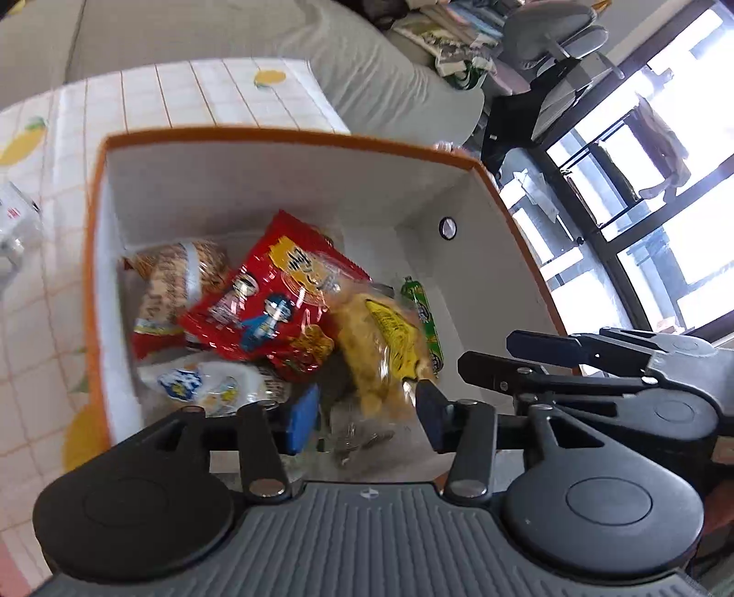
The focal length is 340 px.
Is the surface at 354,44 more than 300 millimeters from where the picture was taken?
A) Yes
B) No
A) Yes
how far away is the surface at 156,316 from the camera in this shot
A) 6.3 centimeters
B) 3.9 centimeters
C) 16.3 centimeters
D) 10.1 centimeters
C) 16.3 centimeters
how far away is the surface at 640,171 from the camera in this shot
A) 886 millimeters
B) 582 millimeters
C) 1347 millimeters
C) 1347 millimeters
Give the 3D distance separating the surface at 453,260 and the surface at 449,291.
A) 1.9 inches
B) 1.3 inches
B) 1.3 inches
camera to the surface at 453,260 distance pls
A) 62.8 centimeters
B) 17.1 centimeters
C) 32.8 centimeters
C) 32.8 centimeters
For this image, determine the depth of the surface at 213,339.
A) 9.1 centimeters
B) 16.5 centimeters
B) 16.5 centimeters
